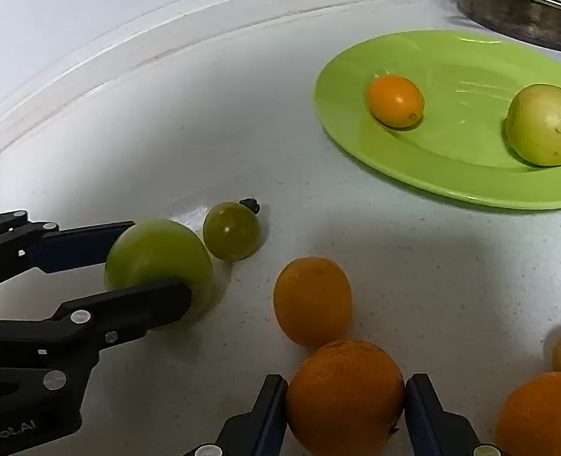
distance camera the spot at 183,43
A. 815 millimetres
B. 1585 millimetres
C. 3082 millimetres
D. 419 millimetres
D

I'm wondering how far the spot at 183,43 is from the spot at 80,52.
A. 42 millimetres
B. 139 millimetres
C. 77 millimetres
B

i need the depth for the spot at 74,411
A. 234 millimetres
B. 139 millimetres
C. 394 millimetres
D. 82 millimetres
D

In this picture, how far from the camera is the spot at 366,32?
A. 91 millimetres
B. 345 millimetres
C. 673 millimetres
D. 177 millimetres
B

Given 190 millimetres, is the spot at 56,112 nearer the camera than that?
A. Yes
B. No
B

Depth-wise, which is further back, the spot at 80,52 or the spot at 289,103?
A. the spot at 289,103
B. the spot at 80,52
B

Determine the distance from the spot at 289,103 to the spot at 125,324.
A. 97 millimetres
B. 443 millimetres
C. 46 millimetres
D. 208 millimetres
D

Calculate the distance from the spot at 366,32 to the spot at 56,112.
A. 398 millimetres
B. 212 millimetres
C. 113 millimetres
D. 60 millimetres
A

